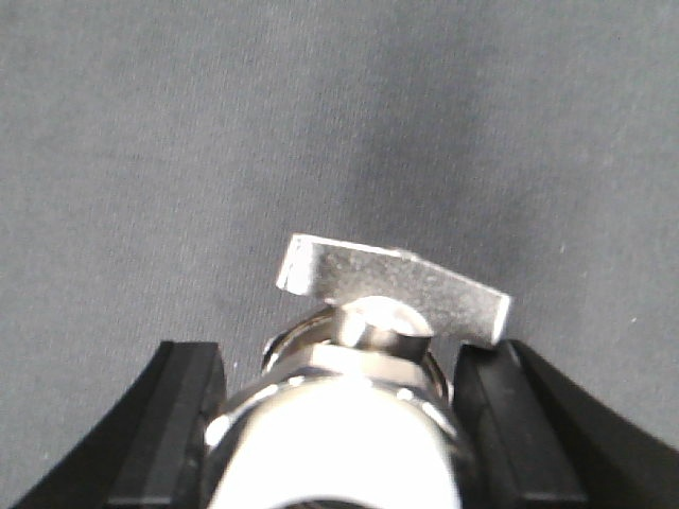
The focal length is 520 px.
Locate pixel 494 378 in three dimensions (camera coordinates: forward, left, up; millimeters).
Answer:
(98, -29, -26)

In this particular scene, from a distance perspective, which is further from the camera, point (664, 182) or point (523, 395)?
point (664, 182)

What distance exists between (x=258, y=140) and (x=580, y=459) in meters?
0.246

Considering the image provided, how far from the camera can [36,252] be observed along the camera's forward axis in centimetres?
29.5

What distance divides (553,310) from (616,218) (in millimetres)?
57

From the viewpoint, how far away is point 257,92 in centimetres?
29.6

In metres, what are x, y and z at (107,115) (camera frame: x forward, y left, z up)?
(0.300, 0.131, 0.069)

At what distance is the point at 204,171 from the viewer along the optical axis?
11.55 inches

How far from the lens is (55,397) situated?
286 mm

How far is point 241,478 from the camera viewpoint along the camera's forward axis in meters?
0.075

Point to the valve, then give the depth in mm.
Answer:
(393, 287), 100 mm

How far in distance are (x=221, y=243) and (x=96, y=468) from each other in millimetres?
216

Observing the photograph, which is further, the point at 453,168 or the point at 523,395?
the point at 453,168

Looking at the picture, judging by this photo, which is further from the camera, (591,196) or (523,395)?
(591,196)

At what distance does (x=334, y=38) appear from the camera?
0.297 meters

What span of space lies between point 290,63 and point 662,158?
0.672ft

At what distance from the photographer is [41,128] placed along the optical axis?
0.991ft

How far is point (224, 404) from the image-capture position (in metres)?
0.096
